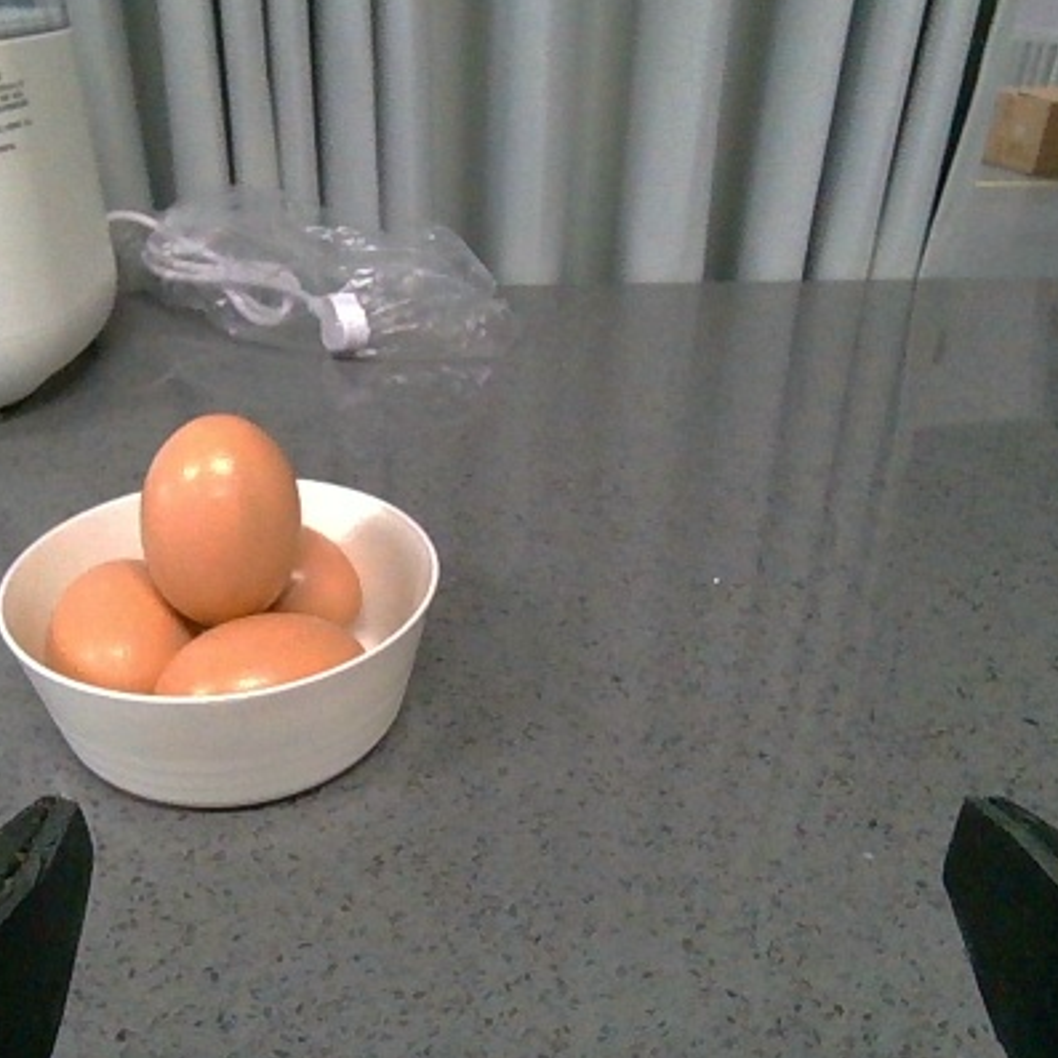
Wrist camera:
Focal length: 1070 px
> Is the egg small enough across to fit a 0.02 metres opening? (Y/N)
N
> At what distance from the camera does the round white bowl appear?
0.247 metres
